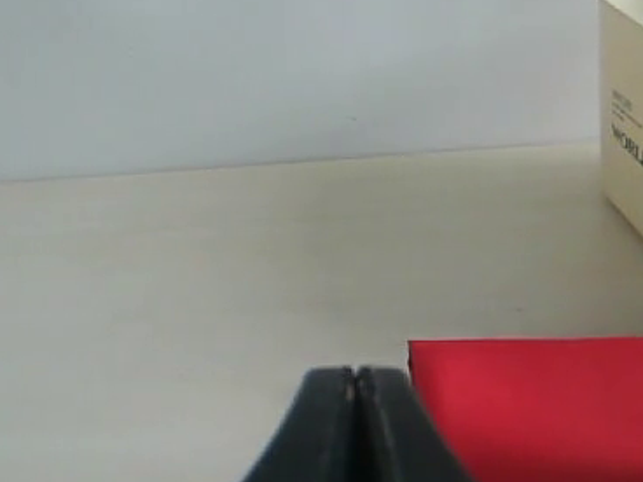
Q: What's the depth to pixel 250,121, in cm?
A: 67
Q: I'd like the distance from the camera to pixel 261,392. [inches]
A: 17
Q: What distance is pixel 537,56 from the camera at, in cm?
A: 64
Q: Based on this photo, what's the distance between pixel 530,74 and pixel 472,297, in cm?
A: 23
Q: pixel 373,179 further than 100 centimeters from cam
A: nope
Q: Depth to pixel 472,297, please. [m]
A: 0.50
